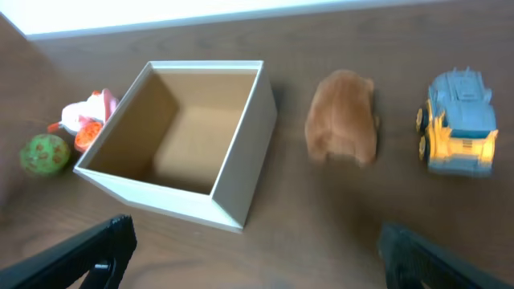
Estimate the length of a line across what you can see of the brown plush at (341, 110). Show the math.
True span ≈ 9.9 cm
Opposite edges: (340, 155), (343, 70)
Span in pixels = √((343 − 340)² + (155 − 70)²) = 85 px
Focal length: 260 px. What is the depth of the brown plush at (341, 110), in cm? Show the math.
Depth = focal length × true span ÷ span in pixels = 260 × 9.9 ÷ 85 = 30.3 cm
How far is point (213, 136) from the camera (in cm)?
40.7
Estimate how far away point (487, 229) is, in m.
0.256
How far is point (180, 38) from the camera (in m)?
0.592
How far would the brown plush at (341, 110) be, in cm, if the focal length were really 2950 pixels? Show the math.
Depth = focal length × true span ÷ span in pixels = 2950 × 9.9 ÷ 85 = 343.6 cm
